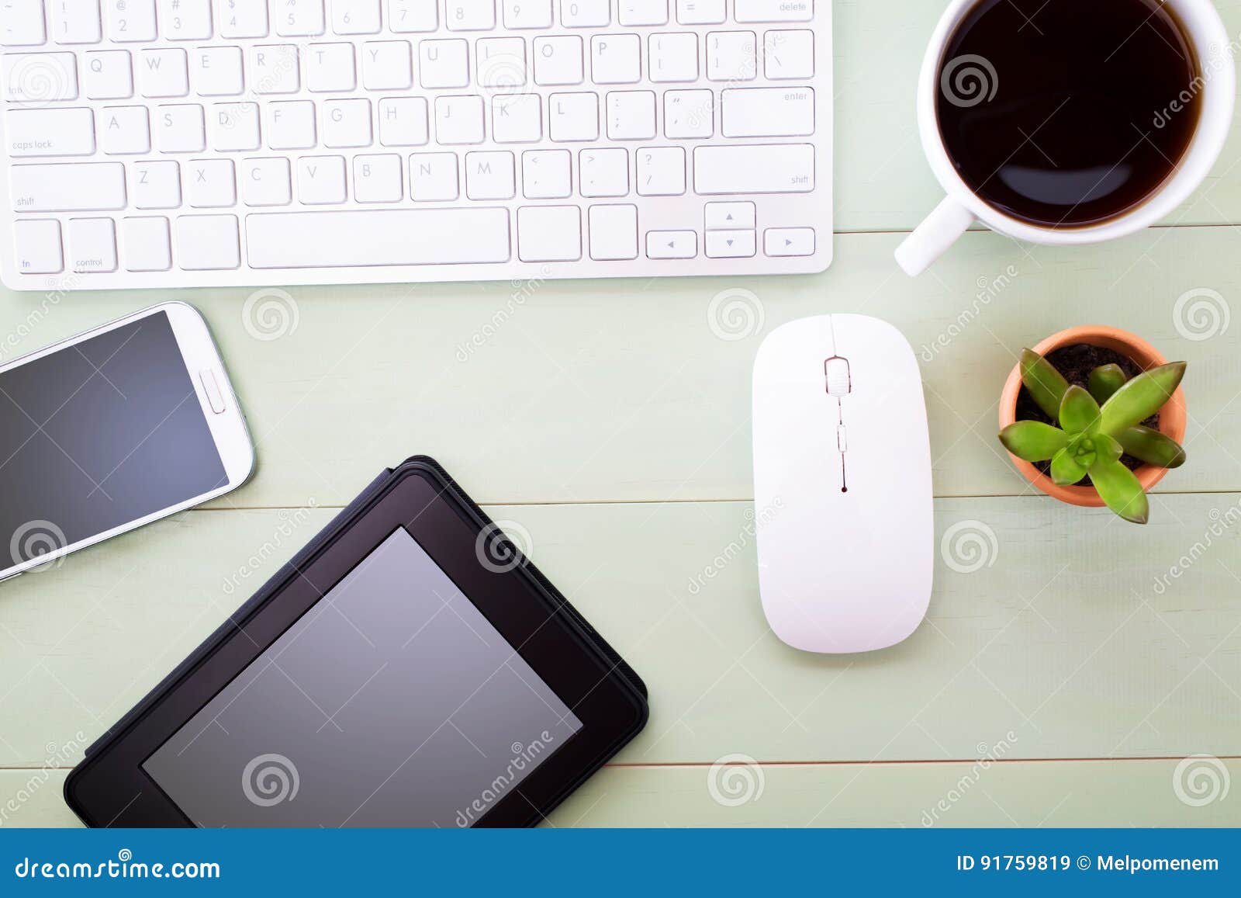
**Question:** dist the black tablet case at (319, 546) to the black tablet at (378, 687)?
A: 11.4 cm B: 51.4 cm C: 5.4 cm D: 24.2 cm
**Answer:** C

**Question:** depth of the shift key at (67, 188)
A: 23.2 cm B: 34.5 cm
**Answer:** B

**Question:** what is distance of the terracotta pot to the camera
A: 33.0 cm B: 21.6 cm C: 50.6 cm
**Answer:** A

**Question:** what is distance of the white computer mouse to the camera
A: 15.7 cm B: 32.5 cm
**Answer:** B

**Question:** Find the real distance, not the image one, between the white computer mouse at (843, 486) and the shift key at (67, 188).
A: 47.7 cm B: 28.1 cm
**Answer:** B

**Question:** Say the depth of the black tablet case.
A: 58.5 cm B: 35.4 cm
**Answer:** B

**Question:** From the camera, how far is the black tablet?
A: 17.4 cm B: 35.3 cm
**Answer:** B

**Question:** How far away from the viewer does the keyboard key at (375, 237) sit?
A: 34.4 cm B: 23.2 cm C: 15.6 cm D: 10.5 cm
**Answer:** A

